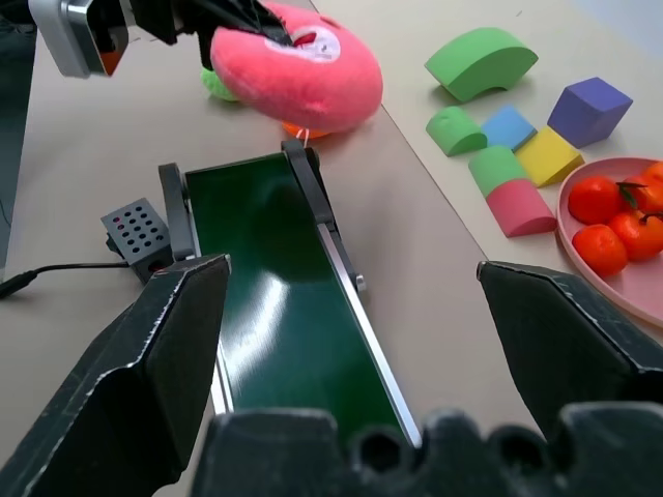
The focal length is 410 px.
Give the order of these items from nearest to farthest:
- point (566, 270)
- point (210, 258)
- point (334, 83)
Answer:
point (210, 258) → point (334, 83) → point (566, 270)

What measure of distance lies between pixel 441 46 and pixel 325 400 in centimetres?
49.8

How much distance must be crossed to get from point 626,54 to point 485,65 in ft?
0.80

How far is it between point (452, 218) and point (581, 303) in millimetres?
300

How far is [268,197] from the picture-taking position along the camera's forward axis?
287 mm

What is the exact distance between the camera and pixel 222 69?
235 millimetres

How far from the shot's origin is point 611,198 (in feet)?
1.08

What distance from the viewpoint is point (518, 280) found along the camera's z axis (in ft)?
0.28

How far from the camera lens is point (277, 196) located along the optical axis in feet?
0.94

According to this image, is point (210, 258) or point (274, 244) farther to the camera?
point (274, 244)

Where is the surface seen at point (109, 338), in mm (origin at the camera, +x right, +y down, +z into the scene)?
(-33, 14, 62)

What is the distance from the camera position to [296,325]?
0.758 feet

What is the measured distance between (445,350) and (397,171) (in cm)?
18.3

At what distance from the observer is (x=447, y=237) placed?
344 mm

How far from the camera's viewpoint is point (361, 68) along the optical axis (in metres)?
0.26

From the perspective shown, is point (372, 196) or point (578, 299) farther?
point (372, 196)

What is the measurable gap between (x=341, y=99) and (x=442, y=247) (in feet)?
0.50

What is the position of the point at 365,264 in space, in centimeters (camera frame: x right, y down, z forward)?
(3.1, 1.3, 32.4)

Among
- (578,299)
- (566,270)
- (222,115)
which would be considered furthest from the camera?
(222,115)

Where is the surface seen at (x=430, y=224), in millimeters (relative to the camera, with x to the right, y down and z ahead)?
(91, -21, 352)

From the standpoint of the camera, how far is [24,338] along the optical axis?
0.28 meters

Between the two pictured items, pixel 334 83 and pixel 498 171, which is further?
pixel 498 171
